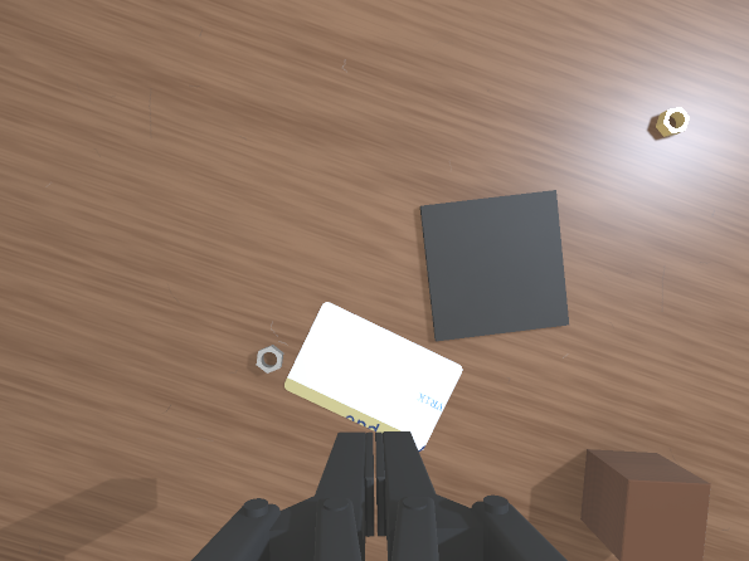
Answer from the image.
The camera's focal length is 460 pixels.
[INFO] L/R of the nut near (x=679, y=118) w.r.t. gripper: right
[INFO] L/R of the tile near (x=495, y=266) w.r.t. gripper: right
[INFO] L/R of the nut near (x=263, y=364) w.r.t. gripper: left
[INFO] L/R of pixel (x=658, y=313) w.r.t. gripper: right
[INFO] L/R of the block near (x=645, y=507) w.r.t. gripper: right
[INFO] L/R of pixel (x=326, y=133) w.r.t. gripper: left
